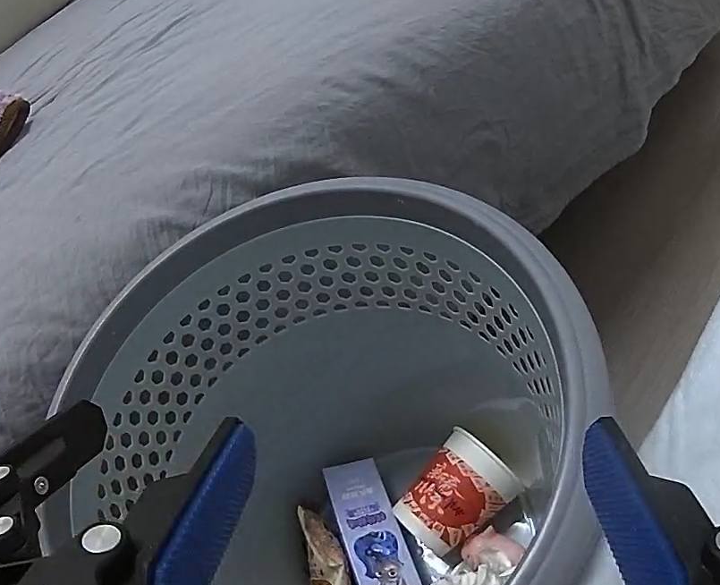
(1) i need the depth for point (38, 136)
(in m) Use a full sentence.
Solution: In camera coordinates, point (38, 136) has a depth of 0.548 m.
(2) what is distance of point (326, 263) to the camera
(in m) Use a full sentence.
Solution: In this image, the depth of point (326, 263) is roughly 0.319 m.
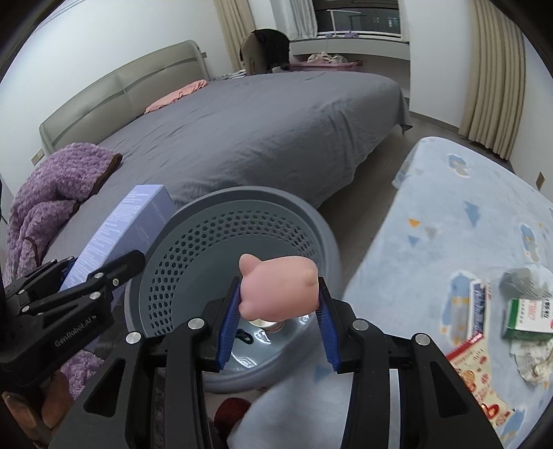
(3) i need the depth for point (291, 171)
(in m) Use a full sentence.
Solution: In camera coordinates, point (291, 171) has a depth of 0.477 m.
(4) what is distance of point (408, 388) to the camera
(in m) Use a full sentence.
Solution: In this image, the depth of point (408, 388) is roughly 0.048 m.
